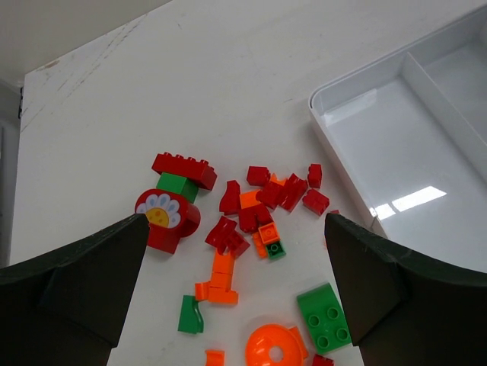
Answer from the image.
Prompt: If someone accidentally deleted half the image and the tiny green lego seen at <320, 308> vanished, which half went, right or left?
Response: right

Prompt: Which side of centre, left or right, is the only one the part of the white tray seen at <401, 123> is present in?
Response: right

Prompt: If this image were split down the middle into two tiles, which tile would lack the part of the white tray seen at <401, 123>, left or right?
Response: left

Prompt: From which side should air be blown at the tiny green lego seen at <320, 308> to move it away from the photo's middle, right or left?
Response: left

